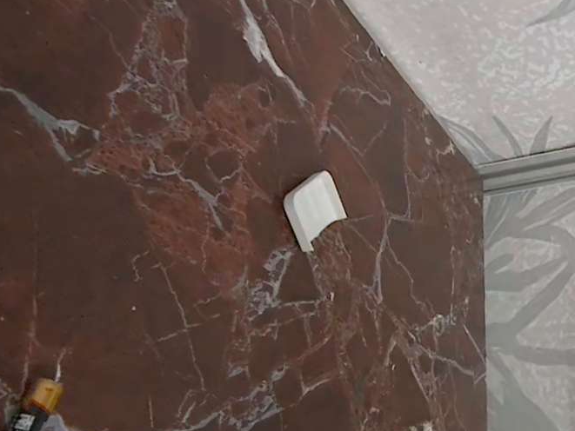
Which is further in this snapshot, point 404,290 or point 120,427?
point 404,290

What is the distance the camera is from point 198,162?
378 mm

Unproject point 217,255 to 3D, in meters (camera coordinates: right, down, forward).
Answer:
(-0.037, 0.023, 0.374)

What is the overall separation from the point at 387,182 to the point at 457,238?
0.167 metres

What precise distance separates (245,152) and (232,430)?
0.161 meters

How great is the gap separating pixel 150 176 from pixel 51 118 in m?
0.049

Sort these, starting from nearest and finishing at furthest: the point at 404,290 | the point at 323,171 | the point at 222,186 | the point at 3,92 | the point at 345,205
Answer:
the point at 3,92 < the point at 222,186 < the point at 323,171 < the point at 345,205 < the point at 404,290

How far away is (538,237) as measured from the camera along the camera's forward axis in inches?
30.07

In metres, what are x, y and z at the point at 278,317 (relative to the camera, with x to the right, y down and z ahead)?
(-0.005, 0.062, 0.405)

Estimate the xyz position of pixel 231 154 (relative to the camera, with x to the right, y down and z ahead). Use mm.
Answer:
(-28, -32, 401)

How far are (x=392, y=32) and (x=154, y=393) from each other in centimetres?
43.0

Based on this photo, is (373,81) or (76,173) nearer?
(76,173)

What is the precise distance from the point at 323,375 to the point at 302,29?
0.785 ft

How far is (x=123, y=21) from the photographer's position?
0.357 meters

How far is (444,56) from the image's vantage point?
0.644 metres

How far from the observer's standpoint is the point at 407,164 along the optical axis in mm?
597

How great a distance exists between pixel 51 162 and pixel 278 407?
176 millimetres

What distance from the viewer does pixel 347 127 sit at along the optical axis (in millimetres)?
515

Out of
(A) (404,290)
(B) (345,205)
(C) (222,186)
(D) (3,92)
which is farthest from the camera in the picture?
(A) (404,290)

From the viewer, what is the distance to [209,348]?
13.96 inches

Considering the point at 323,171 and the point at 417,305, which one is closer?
the point at 323,171

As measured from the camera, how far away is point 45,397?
0.897 ft

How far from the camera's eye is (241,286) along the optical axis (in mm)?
384
